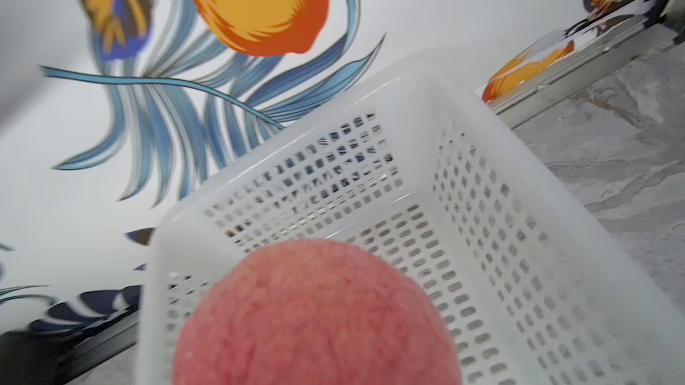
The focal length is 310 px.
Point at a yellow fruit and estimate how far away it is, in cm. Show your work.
Location: (259, 1)
Edge pixels: (197, 8), (327, 8)
Apparent span = 327 - 197 = 130 px
Actual span: about 8.2 cm
Distance from the camera = focal length * actual span / apparent span = 310 * 8.2 / 130 = 19.6 cm
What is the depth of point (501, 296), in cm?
21.1
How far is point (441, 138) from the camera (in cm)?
22.4
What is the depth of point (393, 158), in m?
0.267
